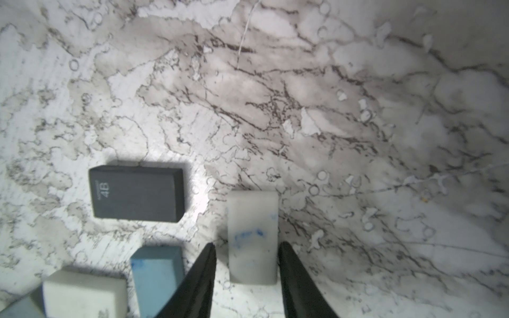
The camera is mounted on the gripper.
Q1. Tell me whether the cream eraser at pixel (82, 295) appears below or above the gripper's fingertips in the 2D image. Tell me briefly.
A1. In the 2D image, the cream eraser at pixel (82, 295) is below the gripper's fingertips.

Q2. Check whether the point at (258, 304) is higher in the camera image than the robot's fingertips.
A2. No.

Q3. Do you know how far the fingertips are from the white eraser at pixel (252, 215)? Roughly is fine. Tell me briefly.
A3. My estimate: 1 inch.

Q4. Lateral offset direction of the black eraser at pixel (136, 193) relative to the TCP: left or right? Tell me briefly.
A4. Easy: left.

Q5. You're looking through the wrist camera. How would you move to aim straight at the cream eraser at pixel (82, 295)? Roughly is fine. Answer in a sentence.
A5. Adjust 4 inches left and 1 inch down.

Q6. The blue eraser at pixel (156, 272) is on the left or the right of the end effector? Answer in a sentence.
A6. That's left.

